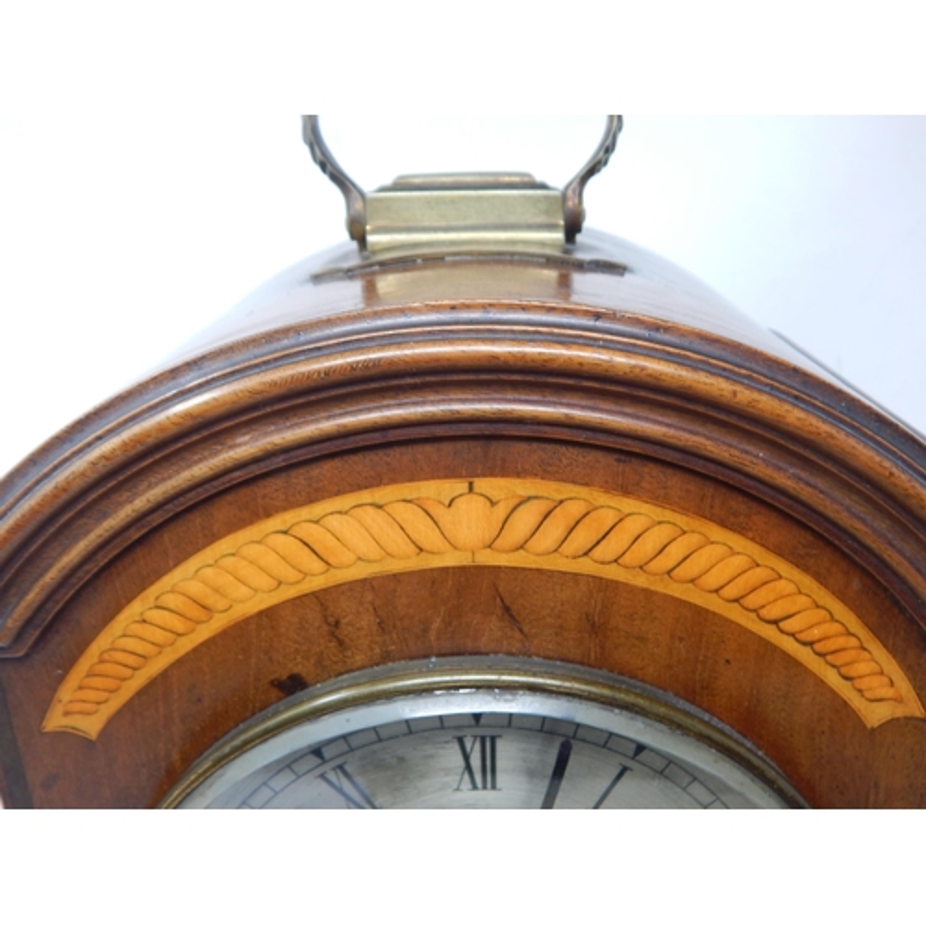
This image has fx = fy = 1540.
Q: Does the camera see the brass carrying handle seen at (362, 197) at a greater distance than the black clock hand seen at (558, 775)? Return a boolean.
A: true
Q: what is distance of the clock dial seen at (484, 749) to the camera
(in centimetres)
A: 32.3 centimetres
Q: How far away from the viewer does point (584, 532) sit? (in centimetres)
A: 31.3 centimetres
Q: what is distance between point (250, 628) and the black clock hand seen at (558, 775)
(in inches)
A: 2.8 inches
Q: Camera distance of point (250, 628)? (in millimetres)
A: 324 millimetres
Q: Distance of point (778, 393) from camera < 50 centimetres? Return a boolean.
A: true
